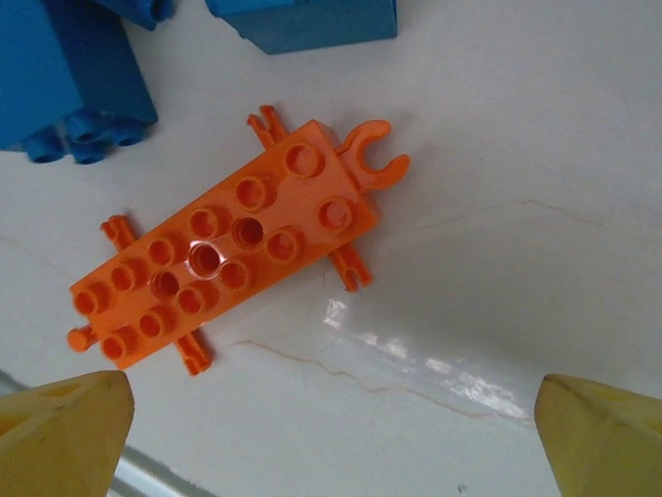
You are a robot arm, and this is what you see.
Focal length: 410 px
Where's the blue lego at (281,26) relative to the claw, left or right? Return JSON.
Answer: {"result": "left"}
How much further along its pointing direction must the tool tip go to reach the level of the blue lego at (281,26)? I need it in centimeters. Return JSON.
Answer: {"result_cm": 4}
How much up-down offset separates the blue lego at (281,26) from the TCP's approach line in the tool frame? I need it in centimeters. Return JSON. Count up as positive.
Answer: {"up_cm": 8}
